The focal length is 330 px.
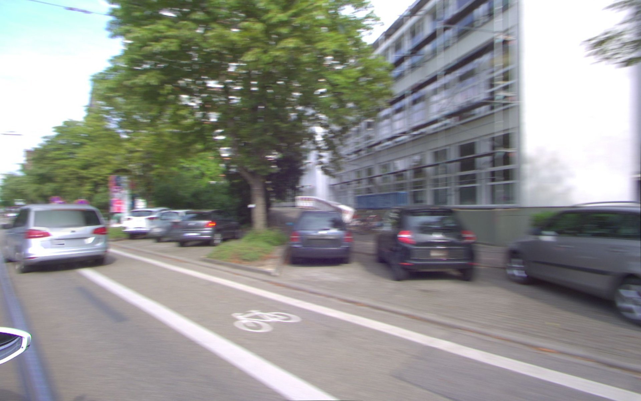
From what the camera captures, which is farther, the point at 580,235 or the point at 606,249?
the point at 580,235

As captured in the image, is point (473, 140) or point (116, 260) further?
point (473, 140)

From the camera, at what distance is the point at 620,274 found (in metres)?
4.30

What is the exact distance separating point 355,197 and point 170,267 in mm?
18557

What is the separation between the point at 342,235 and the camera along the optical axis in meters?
8.18

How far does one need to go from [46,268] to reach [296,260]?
672 cm

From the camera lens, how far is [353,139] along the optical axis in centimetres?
2470

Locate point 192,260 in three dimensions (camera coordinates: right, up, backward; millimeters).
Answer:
(-3812, -1526, -9741)

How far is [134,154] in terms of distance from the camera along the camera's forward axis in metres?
20.2

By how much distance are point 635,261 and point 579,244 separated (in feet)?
2.75

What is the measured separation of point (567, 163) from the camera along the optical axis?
12735 millimetres

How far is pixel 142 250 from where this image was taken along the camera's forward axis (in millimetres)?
12740

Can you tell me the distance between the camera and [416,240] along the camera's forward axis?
650 centimetres

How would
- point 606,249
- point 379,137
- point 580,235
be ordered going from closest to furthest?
point 606,249 < point 580,235 < point 379,137

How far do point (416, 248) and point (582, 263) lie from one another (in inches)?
100

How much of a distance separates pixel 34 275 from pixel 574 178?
17620 millimetres

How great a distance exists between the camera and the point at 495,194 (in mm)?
13512

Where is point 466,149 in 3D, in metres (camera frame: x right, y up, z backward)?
(6.73, 2.56, -15.18)

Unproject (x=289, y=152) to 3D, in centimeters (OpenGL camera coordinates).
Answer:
(-161, 269, -1683)

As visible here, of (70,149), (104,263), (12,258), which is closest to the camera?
(104,263)

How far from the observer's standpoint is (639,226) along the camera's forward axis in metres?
4.16

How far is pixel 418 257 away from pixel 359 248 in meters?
5.93

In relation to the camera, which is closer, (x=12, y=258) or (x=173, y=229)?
(x=12, y=258)
